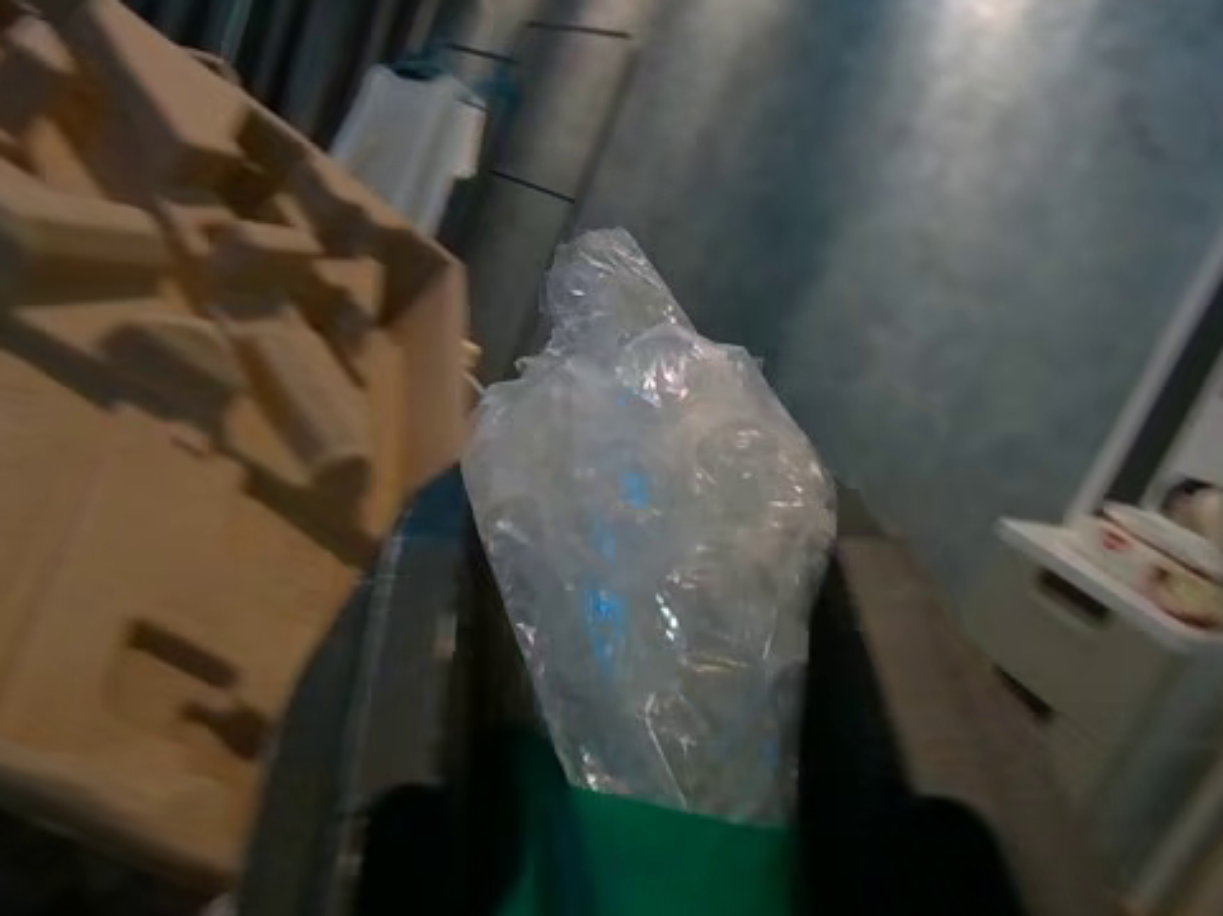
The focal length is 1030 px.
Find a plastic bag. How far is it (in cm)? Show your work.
Pixel: (649, 492)
Edges: (469, 491), (830, 549)
Apparent size = sqrt((830 - 469)^2 + (549 - 491)^2) = 366 px
Actual size ≈ 2.8 cm
Depth = focal length * actual size / apparent size = 1030 * 2.8 / 366 = 7.9 cm
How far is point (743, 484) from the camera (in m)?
0.080
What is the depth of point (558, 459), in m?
0.082
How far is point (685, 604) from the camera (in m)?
0.073
